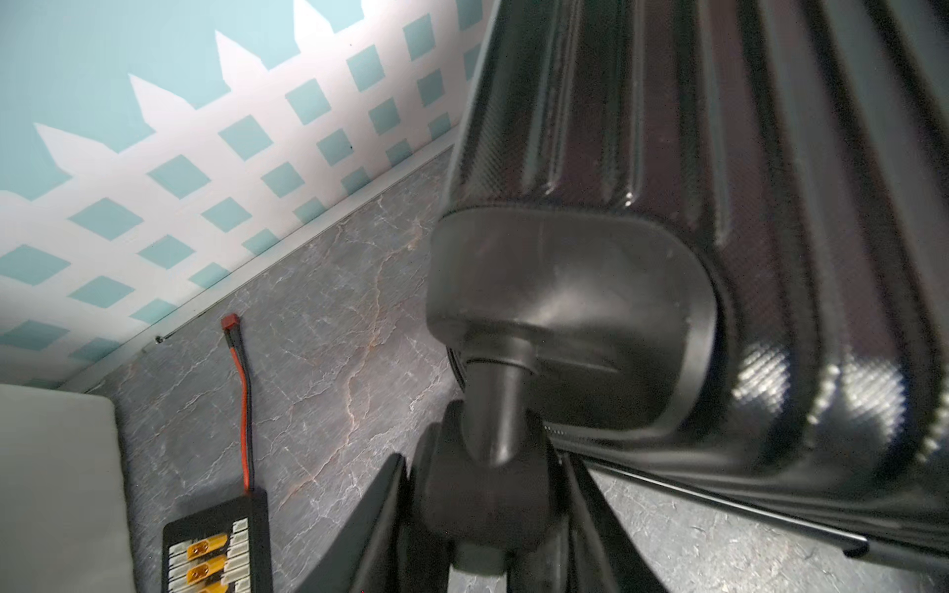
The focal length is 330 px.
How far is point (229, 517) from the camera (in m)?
0.245
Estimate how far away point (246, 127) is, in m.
0.278
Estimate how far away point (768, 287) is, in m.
0.070
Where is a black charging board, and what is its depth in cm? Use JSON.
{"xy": [222, 536], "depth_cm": 24.1}
